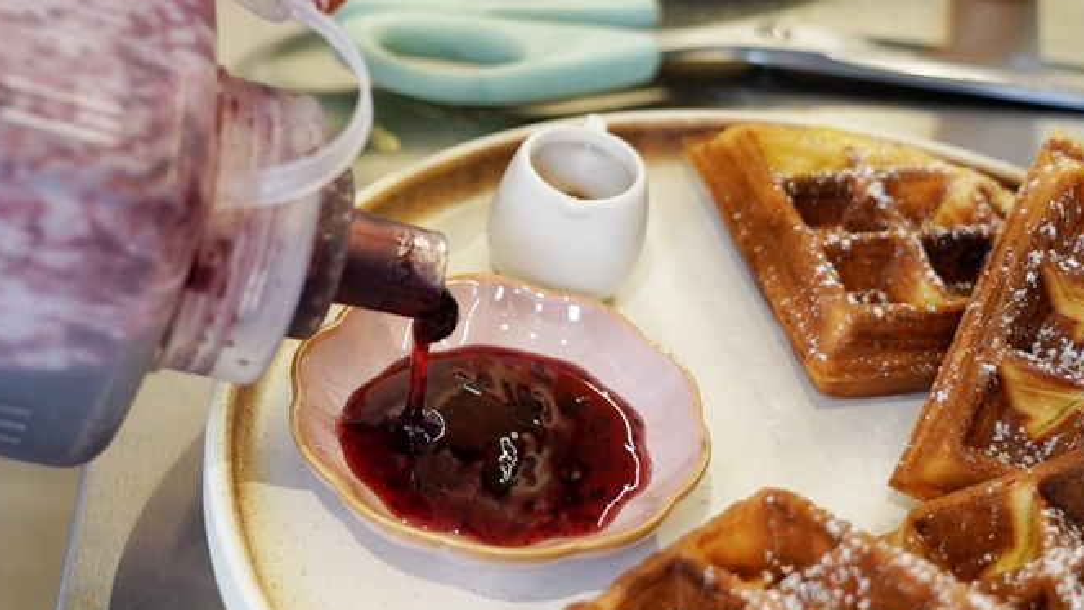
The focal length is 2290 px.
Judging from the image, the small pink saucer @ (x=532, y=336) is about 90 mm long.
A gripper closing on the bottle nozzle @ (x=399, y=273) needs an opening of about 20 mm.
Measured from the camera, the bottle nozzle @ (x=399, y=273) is 444 mm away.
